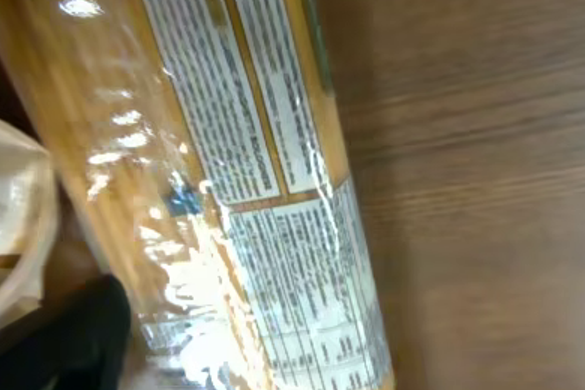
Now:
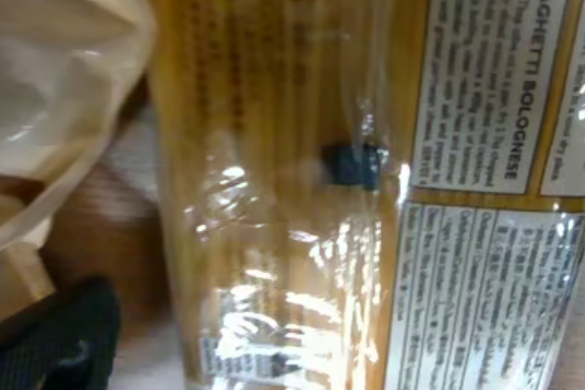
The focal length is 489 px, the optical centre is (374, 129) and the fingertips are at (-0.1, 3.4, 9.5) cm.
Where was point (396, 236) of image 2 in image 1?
[224, 236]
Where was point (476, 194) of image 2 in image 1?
[255, 202]
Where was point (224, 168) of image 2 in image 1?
[118, 220]
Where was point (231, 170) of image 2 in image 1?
[122, 220]
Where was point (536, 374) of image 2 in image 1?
[346, 299]
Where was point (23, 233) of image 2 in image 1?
[23, 289]
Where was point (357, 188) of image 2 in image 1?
[189, 214]
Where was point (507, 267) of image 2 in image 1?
[294, 239]
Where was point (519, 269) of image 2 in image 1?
[301, 238]
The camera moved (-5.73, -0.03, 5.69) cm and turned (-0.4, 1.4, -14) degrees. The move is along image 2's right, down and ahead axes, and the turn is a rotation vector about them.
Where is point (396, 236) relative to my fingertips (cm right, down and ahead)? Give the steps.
Match in image 1: (224, 236)
Lens distortion: small
Corrected for the turn = (224, 236) rotated by (0.4, -1.4, 14) degrees = (190, 192)
Parallax in x = 190 - 396 = -206 px
Pixels from centre = 190 - 374 = -184 px
Depth = (focal length · move right - pixels from centre · move ahead) / parallax = (489 · (-5.73) - (-184) · 5.69) / (-206) = (-2801.97 - (-1046.96)) / (-206) = -1755.01 / (-206) = 8.5 cm
Right of the camera = (x - centre x) · depth / focal length = (396 - 374) · 8.5 / 489 = 0.4 cm
Down from the camera = (y - centre y) · depth / focal length = (236 - 129) · 8.5 / 489 = 1.9 cm
Offset = (right, down, depth) - fingertips = (0.4, 1.9, 8.5) - (-0.1, 3.4, 9.5) = (0.5, -1.5, -1.0) cm
Would the fingertips close on that exact spot? maybe
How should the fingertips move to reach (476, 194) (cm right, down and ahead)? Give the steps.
Match in image 1: (255, 202)
Lens distortion: small
Corrected for the turn = (255, 202) rotated by (0.4, -1.4, 14) degrees = (229, 166)
Parallax in x = 229 - 476 = -247 px
Pixels from centre = 229 - 374 = -145 px
Depth = (focal length · move right - pixels from centre · move ahead) / parallax = (489 · (-5.73) - (-145) · 5.69) / (-247) = (-2801.97 - (-825.05)) / (-247) = -1976.92 / (-247) = 8.0 cm
Right of the camera = (x - centre x) · depth / focal length = (476 - 374) · 8.0 / 489 = 1.7 cm
Down from the camera = (y - centre y) · depth / focal length = (194 - 129) · 8.0 / 489 = 1.1 cm
Offset = (right, down, depth) - fingertips = (1.7, 1.1, 8.0) - (-0.1, 3.4, 9.5) = (1.8, -2.3, -1.5) cm
Would the fingertips close on that exact spot? no
